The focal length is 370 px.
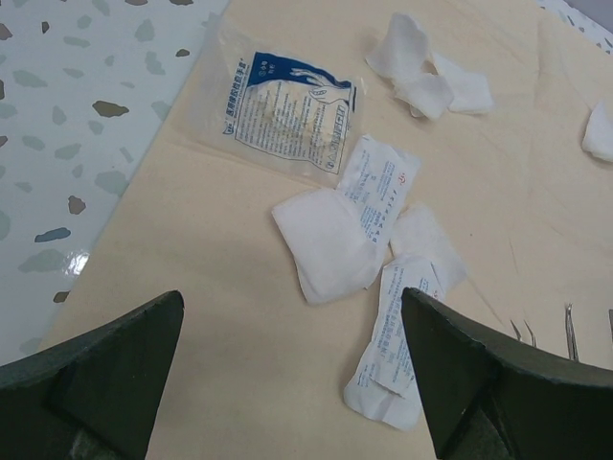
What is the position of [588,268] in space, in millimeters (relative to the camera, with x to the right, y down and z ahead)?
(258, 33, 346)

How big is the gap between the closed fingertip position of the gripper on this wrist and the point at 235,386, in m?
0.090

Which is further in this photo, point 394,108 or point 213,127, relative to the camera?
point 394,108

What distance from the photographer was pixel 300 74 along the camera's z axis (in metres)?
0.272

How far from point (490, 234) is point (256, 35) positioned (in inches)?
9.67

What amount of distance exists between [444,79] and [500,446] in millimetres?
286

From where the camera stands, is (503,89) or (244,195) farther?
(503,89)

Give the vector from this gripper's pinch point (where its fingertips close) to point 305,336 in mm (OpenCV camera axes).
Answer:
(3, 39, 80)

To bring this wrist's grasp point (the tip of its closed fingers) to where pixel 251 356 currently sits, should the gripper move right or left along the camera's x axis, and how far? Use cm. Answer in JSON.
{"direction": "left", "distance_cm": 2.7}

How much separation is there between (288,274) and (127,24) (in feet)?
0.650

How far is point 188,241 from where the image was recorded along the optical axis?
0.219m

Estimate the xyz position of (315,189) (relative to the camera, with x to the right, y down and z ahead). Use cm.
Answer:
(0.2, -3.0, 25.9)

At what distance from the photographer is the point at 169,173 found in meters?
0.227

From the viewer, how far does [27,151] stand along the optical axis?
20.2 centimetres

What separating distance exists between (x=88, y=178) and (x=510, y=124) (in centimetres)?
36.4

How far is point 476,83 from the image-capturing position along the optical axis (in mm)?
334

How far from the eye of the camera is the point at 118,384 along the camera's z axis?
3.77 inches

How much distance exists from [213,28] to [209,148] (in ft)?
0.321

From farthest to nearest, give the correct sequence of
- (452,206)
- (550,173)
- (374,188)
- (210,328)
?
(550,173)
(452,206)
(374,188)
(210,328)

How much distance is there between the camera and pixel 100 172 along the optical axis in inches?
8.36

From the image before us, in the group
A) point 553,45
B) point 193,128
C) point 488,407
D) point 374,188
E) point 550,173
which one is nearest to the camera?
point 488,407

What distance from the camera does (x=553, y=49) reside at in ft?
1.428

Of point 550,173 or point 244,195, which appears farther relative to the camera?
point 550,173

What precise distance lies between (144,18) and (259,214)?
0.157 meters

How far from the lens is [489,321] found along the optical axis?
0.931 ft

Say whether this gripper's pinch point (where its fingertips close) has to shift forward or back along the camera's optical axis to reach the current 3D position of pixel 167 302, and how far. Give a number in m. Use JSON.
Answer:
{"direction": "back", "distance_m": 0.018}

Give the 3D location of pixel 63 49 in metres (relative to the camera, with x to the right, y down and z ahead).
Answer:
(-0.153, -0.112, 0.226)
